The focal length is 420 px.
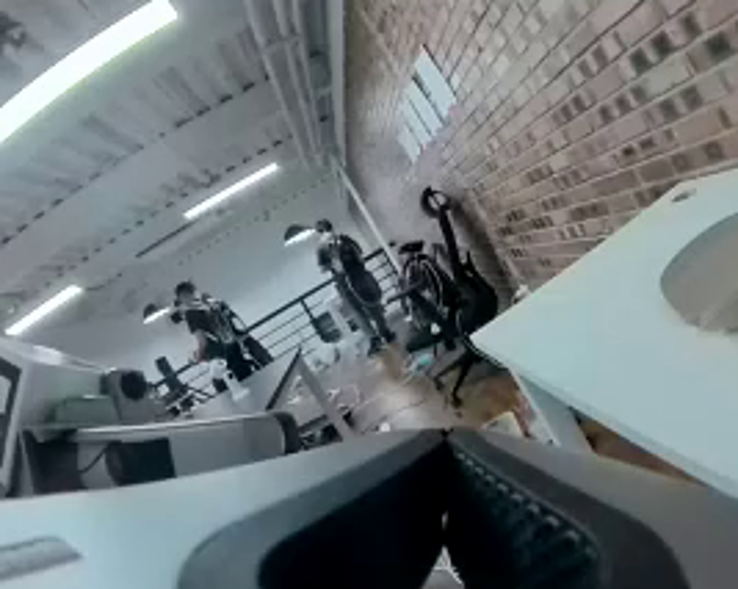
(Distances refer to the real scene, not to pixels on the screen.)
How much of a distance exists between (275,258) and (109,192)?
1.825 m

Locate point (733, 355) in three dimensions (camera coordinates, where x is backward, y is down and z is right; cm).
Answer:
(-26.8, 6.2, 29.6)

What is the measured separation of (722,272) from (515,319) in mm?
396

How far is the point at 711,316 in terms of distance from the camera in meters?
0.281

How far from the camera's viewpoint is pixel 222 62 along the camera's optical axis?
308.8 cm

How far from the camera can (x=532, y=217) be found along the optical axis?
1.543 metres

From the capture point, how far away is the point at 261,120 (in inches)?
154.53

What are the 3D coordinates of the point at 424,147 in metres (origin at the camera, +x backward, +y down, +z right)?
(-2.294, -0.844, 0.305)

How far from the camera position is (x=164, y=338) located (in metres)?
4.637

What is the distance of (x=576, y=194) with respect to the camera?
1.161m

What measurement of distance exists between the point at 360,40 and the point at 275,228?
2.629 m

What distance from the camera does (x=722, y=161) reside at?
1.953 feet

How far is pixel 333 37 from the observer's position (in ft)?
8.939

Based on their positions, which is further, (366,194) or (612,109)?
(366,194)

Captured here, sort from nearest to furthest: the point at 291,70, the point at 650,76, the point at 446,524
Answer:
1. the point at 446,524
2. the point at 650,76
3. the point at 291,70

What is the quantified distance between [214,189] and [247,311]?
1.404 m

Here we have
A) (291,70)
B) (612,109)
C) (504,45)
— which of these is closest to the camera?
(612,109)

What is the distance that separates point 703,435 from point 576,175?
41.55 inches

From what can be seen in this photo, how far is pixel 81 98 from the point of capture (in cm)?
240.7

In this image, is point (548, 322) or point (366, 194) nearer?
point (548, 322)

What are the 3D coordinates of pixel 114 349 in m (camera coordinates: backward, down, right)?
(-4.685, 0.690, -2.948)

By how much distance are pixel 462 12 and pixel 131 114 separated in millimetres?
3107

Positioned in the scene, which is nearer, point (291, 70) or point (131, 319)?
point (291, 70)
